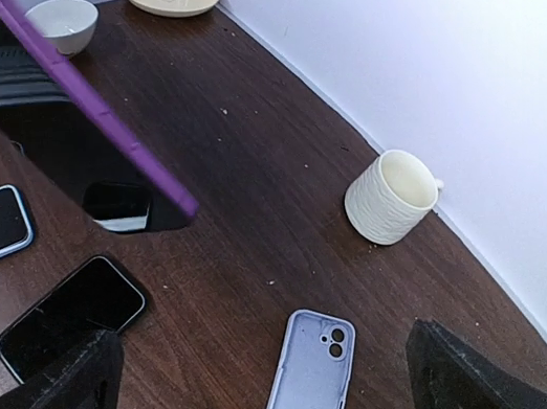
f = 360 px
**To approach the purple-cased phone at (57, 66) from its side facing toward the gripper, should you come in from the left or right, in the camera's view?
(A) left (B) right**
B

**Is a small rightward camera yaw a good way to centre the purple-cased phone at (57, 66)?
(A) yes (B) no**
B

